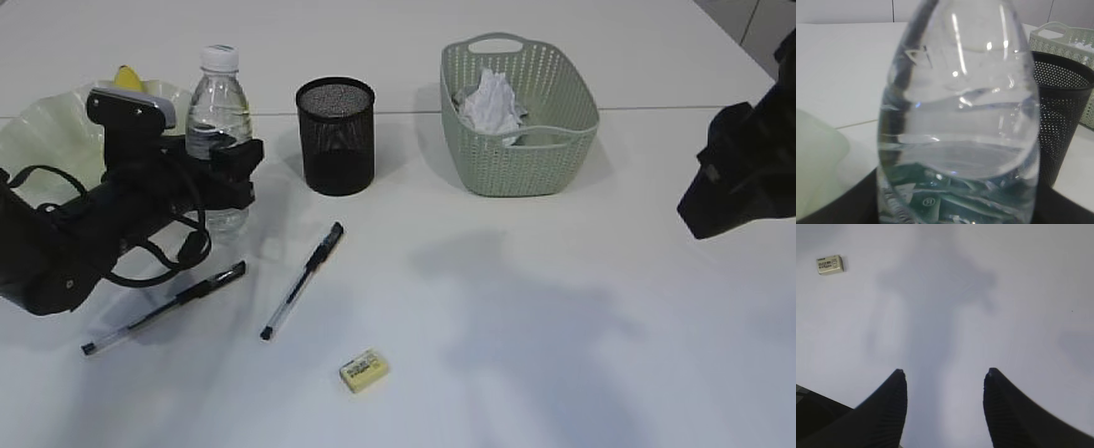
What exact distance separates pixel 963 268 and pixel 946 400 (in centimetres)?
19.4

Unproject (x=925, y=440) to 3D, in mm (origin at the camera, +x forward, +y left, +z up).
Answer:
(332, 30, -163)

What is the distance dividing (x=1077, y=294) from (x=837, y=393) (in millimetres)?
376

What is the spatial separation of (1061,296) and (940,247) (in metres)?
0.190

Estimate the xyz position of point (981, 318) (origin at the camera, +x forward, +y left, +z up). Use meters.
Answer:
(0.334, -0.053, 0.012)

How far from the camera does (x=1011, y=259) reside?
336 mm

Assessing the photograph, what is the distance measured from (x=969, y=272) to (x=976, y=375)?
150 millimetres

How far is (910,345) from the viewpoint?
33.5cm

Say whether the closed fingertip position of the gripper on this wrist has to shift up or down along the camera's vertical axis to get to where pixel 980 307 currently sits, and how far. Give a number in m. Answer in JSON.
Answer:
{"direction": "up", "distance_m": 0.055}

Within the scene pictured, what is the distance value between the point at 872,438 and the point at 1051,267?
1.121 feet

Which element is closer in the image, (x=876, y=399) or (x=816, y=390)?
(x=876, y=399)

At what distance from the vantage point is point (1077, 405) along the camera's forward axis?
1.080ft

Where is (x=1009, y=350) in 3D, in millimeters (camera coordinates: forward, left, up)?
(332, -93, -34)

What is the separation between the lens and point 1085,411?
1.079 feet

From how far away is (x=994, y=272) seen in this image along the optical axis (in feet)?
1.101

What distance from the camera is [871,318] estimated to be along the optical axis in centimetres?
33.7

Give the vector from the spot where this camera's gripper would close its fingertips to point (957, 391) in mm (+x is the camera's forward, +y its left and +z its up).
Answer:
(211, -17, -68)

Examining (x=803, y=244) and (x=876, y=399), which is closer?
(x=876, y=399)

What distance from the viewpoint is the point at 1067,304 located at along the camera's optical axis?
0.333 metres

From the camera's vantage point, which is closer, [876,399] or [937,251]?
[876,399]

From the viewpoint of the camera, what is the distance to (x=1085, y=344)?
1.087 feet

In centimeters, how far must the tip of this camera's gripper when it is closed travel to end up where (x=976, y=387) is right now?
22.4

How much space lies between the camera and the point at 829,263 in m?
0.327

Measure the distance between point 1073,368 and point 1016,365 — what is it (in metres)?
0.081

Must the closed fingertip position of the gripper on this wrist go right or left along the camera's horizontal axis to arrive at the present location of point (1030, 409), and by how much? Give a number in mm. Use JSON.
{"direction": "right", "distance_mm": 30}
